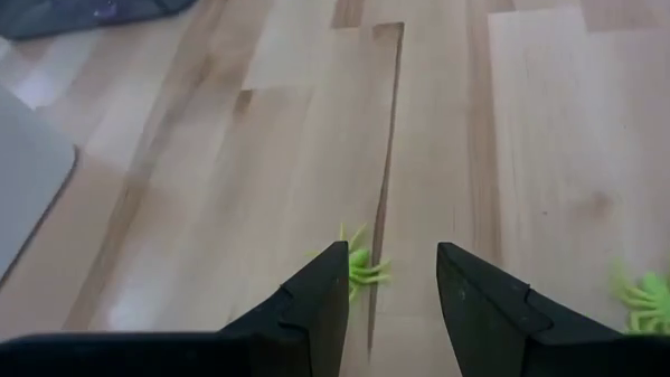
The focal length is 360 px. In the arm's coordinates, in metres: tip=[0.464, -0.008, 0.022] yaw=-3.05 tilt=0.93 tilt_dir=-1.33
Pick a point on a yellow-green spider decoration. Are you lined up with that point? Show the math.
Yellow-green spider decoration: at (664, 310)
Going straight down, the gripper lands at: (402, 283)
Error right in the picture ~ 0.078 m
Error up in the picture ~ -0.014 m
Picture right, in the arm's axes = (cos(yaw), sin(yaw)) = (cos(-3.05), sin(-3.05)) = (-0.996, -0.091)
Picture up, in the arm's axes = (-sin(yaw), cos(yaw)) = (0.091, -0.996)
Move = error right * picture right + error up * picture up = 0.078 * (-0.996, -0.091) + (-0.014) * (0.091, -0.996) = (-0.079, 0.007) m
Goal = tip + move = (0.464, -0.008) + (-0.079, 0.007) = (0.385, -0.001) m
Length of the move = sqrt((-0.079)**2 + 0.007**2) = 0.079 m
Lined up (within 0.02 m)? 0.079 >= 0.02, so no
